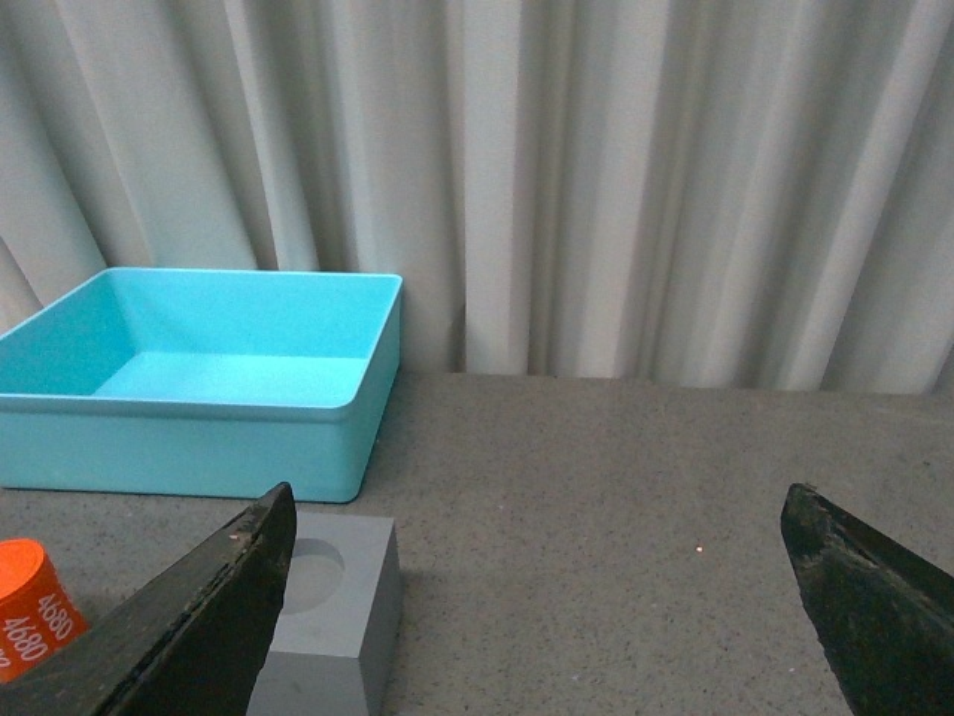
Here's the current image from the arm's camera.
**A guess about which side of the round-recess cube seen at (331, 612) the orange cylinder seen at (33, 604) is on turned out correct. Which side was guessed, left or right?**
left

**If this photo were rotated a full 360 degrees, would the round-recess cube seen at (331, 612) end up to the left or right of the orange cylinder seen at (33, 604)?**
right

